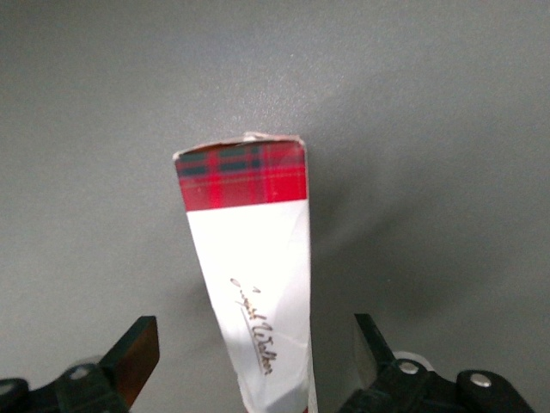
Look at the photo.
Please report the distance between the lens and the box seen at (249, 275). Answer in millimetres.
113
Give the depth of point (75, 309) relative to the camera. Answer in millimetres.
234
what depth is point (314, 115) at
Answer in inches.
7.8
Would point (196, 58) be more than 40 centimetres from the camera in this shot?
No.
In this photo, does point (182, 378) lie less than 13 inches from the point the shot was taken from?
Yes.
